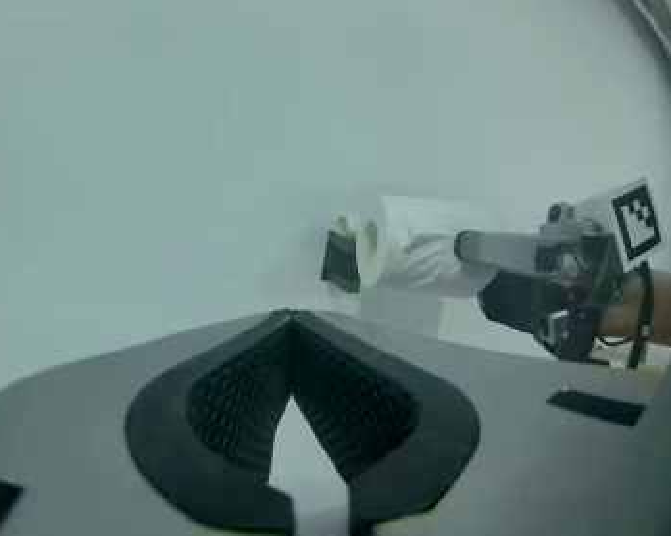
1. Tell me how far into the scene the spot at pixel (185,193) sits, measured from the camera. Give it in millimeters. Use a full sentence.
Measured from the camera, the spot at pixel (185,193) is 442mm away.
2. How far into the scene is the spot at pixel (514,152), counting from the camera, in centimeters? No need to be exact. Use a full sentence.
The camera sees the spot at pixel (514,152) at a depth of 72cm.
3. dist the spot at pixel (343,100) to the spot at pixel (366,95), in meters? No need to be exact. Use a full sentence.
A string stretched from the spot at pixel (343,100) to the spot at pixel (366,95) would measure 0.06m.
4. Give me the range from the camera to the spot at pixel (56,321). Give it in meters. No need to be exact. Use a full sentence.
The z-distance from the camera to the spot at pixel (56,321) is 0.42m.
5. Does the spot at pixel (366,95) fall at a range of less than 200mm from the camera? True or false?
False.
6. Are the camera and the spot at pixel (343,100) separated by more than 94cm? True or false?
False.
